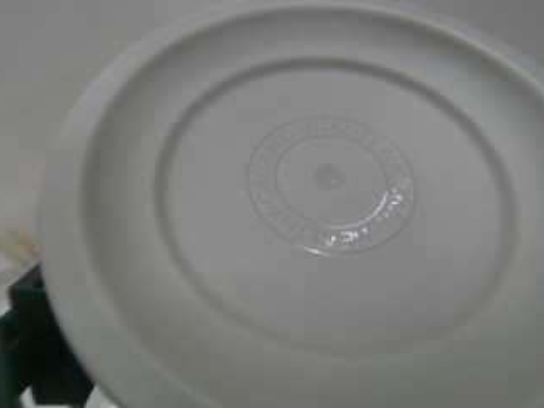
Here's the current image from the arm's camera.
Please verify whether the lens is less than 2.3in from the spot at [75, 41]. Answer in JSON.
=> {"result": false}
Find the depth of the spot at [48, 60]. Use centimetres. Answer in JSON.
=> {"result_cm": 9.7}
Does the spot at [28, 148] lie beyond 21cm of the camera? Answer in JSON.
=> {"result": false}
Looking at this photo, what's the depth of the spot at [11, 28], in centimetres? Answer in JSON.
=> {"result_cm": 8.8}
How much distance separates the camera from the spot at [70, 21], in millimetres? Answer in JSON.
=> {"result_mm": 95}
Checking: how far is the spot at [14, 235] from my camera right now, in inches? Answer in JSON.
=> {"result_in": 4.9}
